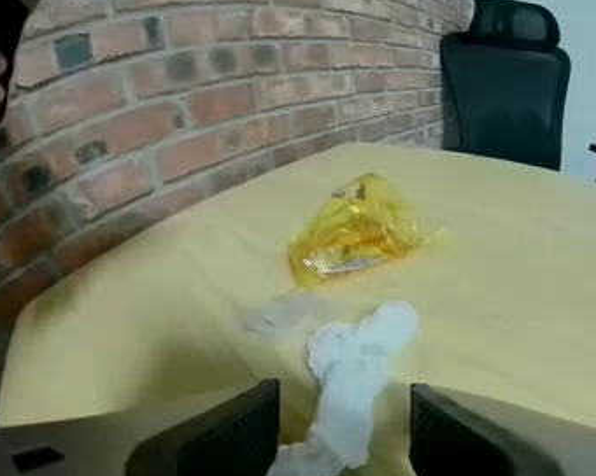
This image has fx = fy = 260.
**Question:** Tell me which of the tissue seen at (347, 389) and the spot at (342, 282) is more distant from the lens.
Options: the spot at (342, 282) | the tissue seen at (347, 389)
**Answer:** the spot at (342, 282)

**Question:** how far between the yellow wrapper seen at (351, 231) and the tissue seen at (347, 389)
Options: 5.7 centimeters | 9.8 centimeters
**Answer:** 9.8 centimeters

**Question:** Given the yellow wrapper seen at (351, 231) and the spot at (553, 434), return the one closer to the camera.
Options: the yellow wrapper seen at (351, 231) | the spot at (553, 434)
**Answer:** the spot at (553, 434)

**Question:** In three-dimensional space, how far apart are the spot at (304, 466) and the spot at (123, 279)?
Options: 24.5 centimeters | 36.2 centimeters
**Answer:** 24.5 centimeters

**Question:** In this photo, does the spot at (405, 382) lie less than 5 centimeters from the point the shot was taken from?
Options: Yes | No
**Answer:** No

